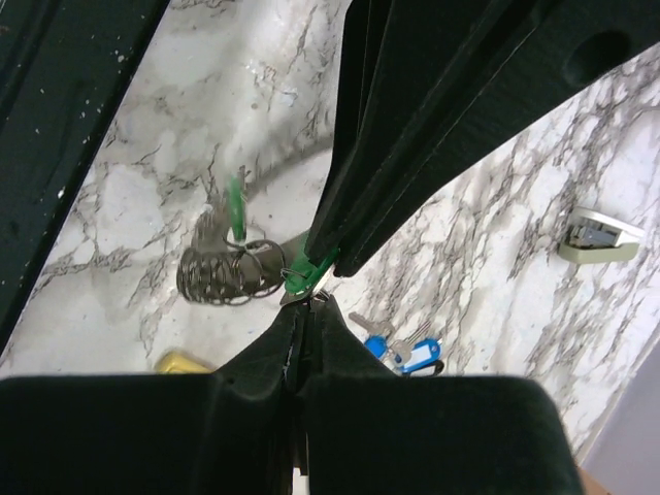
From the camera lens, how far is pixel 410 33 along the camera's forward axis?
0.234 ft

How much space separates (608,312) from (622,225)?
0.148m

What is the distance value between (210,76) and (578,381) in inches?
22.24

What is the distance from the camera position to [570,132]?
394 mm

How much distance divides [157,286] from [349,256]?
21.2 centimetres

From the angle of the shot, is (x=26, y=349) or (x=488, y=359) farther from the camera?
(x=488, y=359)

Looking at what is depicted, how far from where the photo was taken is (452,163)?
8.7 cm

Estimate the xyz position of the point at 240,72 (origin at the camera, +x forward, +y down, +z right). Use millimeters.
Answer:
(261, -115, -60)

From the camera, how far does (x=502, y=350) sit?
0.449 meters

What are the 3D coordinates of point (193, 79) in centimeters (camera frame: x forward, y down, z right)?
(25.2, -10.7, -8.8)

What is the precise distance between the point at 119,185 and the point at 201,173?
0.051m

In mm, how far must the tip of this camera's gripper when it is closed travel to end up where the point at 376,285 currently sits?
210

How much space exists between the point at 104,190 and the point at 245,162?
9.0 centimetres

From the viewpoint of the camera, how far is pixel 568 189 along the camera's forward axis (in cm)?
41.6

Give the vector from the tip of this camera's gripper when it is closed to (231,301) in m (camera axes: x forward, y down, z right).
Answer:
(0.157, 0.019, -0.071)

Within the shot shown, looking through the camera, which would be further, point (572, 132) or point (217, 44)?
point (572, 132)

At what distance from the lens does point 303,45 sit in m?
0.272

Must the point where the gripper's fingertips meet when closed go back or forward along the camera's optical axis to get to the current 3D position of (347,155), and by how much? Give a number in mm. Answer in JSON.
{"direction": "back", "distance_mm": 30}

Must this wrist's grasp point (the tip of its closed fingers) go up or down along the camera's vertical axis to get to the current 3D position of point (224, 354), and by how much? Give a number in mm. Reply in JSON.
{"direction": "down", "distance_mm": 61}

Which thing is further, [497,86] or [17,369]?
[17,369]

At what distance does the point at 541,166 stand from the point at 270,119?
0.891ft

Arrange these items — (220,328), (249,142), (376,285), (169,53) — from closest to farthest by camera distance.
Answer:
(169,53), (249,142), (220,328), (376,285)

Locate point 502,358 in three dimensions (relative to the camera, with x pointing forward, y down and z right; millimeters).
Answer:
(453, 122, 191)

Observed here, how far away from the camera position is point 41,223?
24.2 centimetres

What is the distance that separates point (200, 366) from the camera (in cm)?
30.3

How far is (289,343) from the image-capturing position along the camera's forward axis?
9.5 cm

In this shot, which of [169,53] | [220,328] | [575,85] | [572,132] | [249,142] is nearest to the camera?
[575,85]
